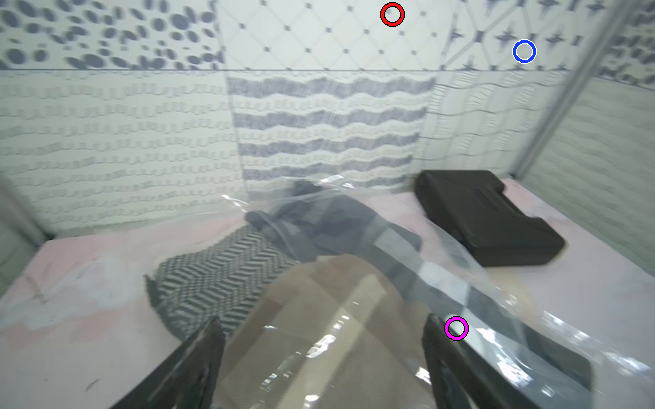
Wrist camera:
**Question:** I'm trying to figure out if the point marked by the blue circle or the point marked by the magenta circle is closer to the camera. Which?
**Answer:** The point marked by the magenta circle

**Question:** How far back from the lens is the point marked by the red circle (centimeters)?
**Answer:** Approx. 38.6 centimetres

